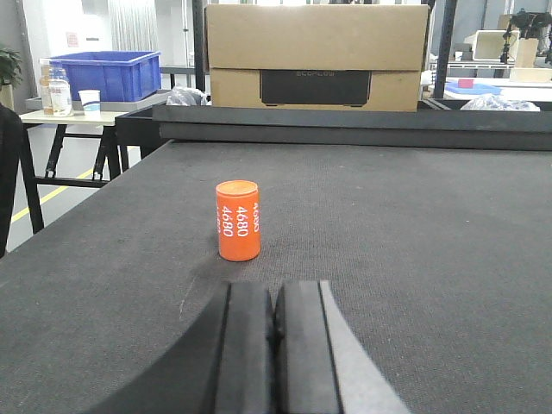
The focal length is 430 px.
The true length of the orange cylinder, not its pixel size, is 0.09 meters.
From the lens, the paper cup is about 1.50 meters away.
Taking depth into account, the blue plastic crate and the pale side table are 0.24 meters apart.
